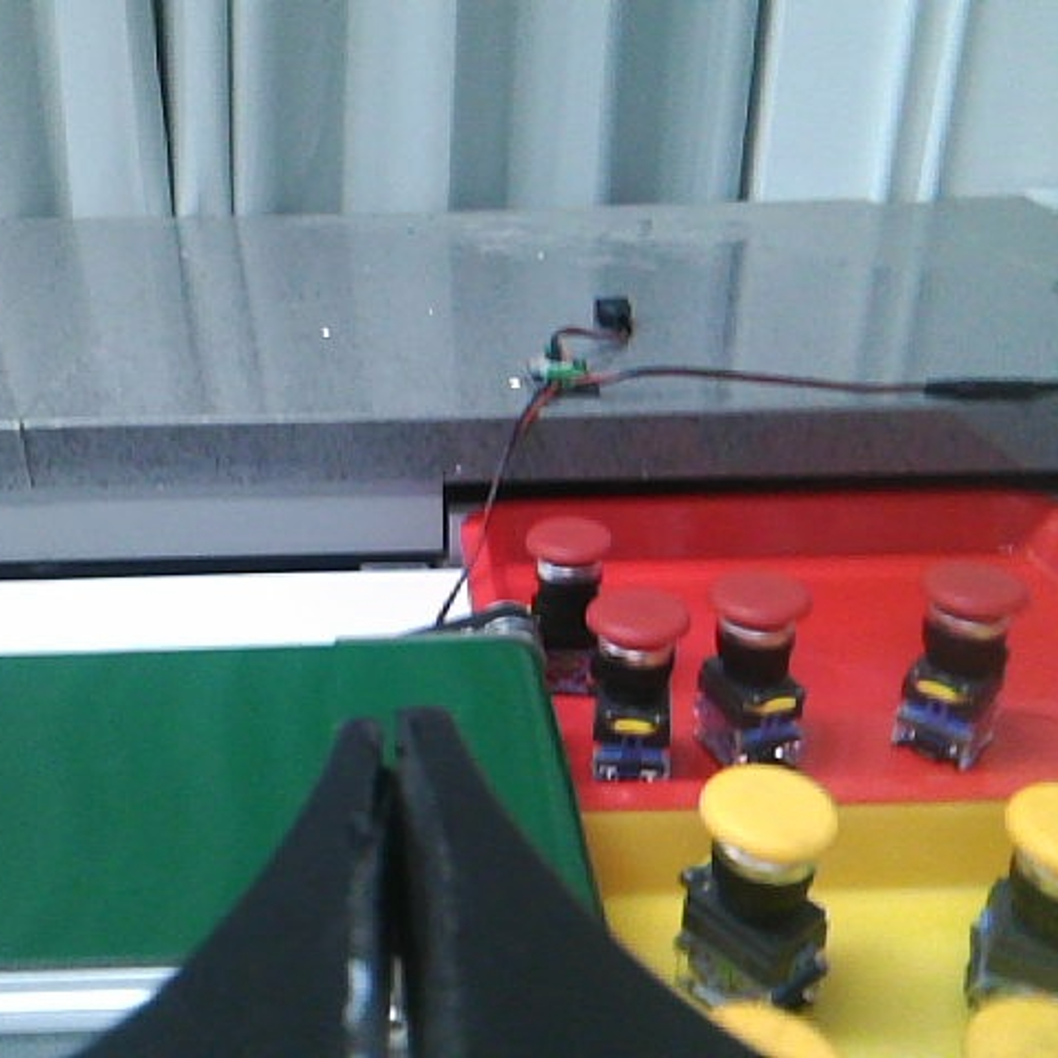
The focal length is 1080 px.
Input: Does the red button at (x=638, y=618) measure over 6 cm across? Answer yes or no.
Output: no
Input: Against the red tray at (x=862, y=549), is the red button positioned right or left in this shot?
Output: left
Input: The yellow tray at (x=907, y=871) is fixed. To meet it, should the red tray at (x=862, y=549) go farther from the camera or closer to the camera? Reply with one of those two words.
Output: closer
Input: As the image shows it, is the yellow tray at (x=907, y=871) left or right of the red button?
Output: right
Input: Which way in the image, up or down, should the robot move the red tray at (x=862, y=549) to put it at the yellow tray at (x=907, y=871)?
Output: down
Input: Which direction in the image, down or up, should the red button be moved toward the yellow tray at (x=907, y=871)?
Output: down
Input: Is the red button supposed to come closer to the camera or go farther from the camera to get to the red tray at (x=862, y=549)?
Output: farther
